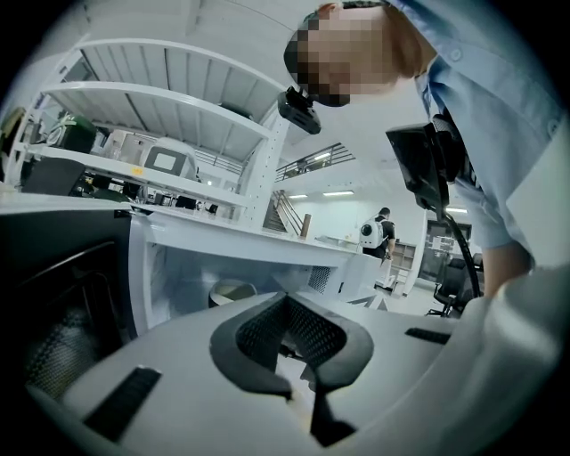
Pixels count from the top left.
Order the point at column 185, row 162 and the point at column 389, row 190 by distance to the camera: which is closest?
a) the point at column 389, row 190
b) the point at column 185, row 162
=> b)
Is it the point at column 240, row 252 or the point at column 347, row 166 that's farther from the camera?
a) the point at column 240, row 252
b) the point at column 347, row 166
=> b)
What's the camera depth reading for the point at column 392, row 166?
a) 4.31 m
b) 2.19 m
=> b)
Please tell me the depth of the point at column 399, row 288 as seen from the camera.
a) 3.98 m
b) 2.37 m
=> b)
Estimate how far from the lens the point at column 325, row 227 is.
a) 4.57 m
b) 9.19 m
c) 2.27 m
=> a)
